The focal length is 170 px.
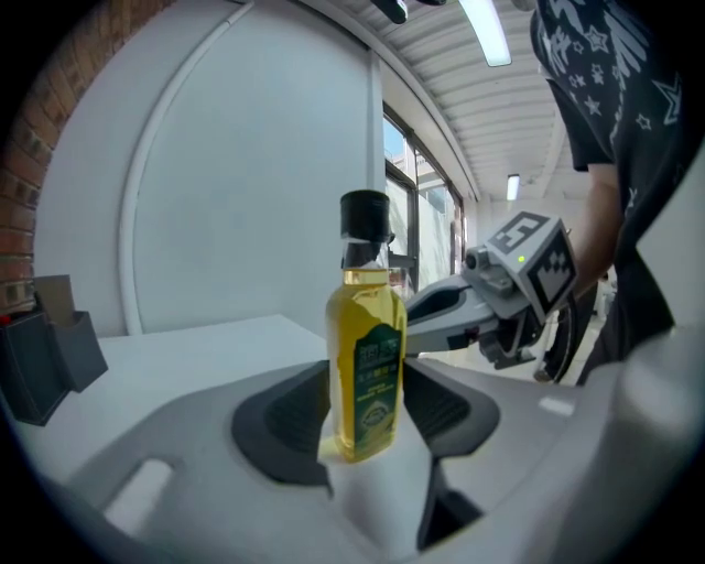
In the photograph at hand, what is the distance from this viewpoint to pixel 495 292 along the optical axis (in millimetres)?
121

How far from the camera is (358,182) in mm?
715

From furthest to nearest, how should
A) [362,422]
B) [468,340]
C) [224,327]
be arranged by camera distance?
[224,327] → [468,340] → [362,422]

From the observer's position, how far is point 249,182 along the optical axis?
0.411m

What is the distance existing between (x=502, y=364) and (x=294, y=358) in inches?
11.78

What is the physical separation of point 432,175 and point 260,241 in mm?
2496

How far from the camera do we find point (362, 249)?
0.106 meters

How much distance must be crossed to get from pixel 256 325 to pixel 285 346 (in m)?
0.156

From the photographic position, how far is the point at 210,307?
0.374 m

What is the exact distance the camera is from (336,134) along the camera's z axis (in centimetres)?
59.8

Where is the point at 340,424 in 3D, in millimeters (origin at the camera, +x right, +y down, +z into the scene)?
(-14, 114, 105)

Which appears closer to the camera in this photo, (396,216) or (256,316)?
(256,316)

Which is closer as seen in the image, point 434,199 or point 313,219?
point 313,219

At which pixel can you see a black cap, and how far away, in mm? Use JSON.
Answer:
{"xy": [364, 215], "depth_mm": 104}

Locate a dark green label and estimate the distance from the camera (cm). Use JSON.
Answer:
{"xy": [378, 375], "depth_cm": 10.5}

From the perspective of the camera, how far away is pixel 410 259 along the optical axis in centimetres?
157.2

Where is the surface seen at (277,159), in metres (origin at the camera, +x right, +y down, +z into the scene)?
(-0.275, -0.410, 0.455)

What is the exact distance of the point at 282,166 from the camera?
47.3 cm

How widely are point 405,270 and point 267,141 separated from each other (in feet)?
5.120
